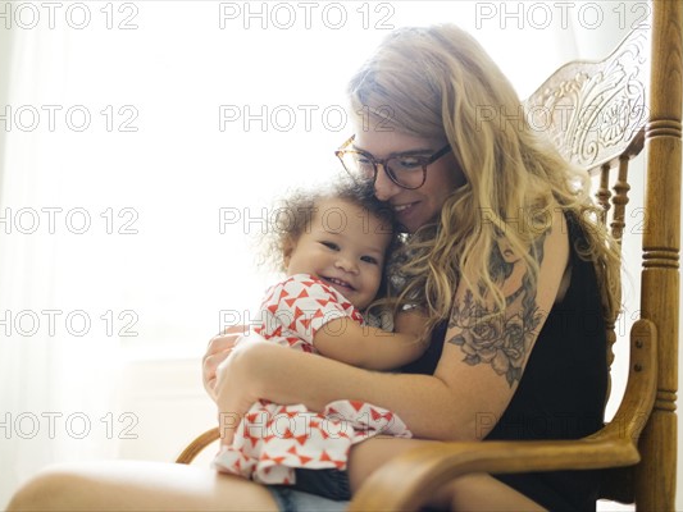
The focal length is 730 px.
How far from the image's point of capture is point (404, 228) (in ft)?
4.37

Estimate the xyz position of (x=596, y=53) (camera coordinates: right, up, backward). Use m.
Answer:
(0.76, 0.60, -2.16)

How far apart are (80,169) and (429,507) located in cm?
160

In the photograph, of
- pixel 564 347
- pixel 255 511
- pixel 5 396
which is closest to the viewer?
pixel 255 511

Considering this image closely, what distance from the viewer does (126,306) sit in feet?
7.40

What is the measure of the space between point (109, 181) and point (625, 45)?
1523 mm

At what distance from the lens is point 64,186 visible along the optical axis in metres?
2.17

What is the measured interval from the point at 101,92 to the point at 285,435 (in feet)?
5.15

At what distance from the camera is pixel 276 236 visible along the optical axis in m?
1.47

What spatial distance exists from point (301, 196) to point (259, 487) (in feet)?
1.94

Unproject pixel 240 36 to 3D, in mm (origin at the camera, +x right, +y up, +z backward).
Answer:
(-319, 693, -2304)

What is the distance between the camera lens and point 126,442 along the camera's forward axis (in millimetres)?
2241

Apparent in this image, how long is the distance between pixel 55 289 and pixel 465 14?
1512 millimetres

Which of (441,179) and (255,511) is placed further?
(441,179)

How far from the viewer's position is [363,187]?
52.1 inches

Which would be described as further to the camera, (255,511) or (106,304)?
(106,304)

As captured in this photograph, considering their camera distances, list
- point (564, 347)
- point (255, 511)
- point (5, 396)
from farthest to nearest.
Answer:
point (5, 396)
point (564, 347)
point (255, 511)

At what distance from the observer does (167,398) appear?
229 cm

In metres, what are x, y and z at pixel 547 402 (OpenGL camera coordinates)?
(0.31, -0.22, -1.11)

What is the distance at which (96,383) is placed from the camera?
7.01 feet

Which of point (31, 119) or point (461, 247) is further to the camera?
point (31, 119)

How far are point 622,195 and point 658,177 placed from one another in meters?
0.20

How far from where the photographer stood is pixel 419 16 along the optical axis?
230cm
